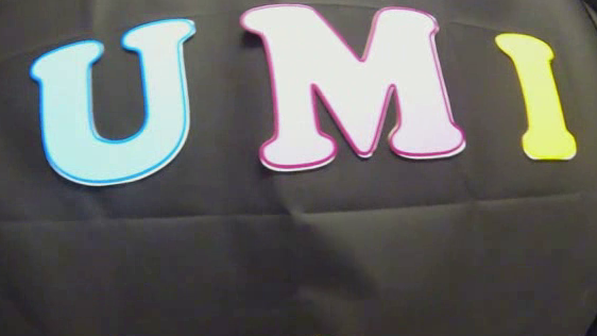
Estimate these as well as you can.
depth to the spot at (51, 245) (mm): 502
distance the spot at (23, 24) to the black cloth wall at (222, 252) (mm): 694
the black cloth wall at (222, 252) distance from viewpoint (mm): 528
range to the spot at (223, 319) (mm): 522
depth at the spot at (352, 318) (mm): 536
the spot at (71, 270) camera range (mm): 503
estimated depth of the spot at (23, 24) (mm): 516
